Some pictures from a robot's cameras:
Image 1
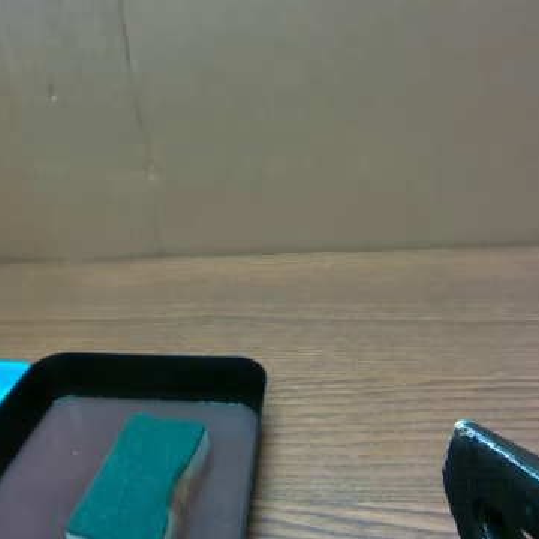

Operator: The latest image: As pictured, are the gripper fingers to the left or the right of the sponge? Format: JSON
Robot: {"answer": "right"}
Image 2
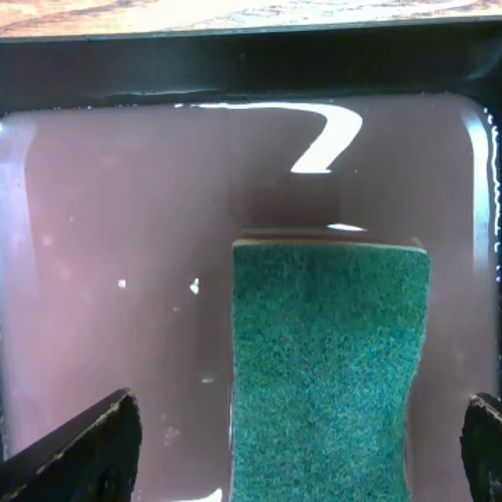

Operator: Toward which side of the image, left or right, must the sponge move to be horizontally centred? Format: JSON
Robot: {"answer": "left"}
